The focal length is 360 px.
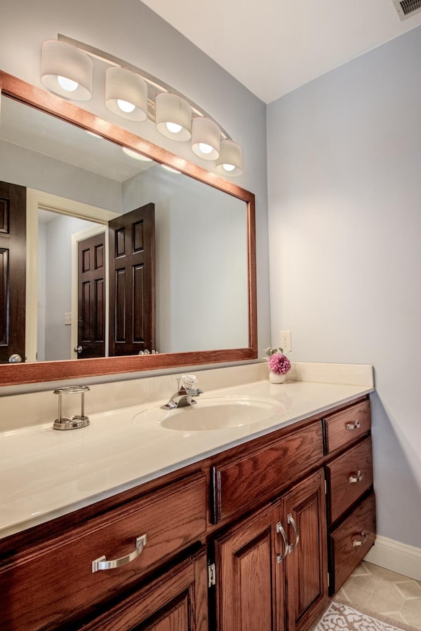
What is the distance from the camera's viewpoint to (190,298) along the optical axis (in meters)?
1.66

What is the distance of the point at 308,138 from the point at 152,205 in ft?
3.51

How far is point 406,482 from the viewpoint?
1616mm

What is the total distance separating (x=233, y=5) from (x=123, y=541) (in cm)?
197

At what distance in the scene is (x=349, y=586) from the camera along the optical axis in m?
1.53

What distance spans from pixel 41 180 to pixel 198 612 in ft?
4.19

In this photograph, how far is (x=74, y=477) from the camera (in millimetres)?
666

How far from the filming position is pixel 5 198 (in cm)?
109

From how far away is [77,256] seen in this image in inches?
49.1

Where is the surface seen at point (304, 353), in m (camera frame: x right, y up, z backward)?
(0.52, -0.21, -1.97)

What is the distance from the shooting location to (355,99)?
6.05 feet

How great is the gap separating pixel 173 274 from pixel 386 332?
1.03 m

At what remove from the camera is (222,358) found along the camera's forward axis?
177 centimetres

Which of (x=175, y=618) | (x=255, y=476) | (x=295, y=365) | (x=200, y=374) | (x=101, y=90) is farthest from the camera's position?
(x=295, y=365)

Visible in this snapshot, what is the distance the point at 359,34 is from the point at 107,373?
1.92 metres

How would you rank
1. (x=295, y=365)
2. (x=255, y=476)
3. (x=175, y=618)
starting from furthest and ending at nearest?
(x=295, y=365) → (x=255, y=476) → (x=175, y=618)

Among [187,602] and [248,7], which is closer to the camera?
[187,602]

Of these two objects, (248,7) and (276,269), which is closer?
(248,7)

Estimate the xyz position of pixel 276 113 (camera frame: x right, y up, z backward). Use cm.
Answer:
(39, 120, -215)

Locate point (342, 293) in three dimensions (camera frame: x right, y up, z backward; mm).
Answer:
(674, 113, -1835)

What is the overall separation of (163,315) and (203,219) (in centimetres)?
55

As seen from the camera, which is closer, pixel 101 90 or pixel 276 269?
pixel 101 90

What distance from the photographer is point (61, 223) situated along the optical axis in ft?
3.98
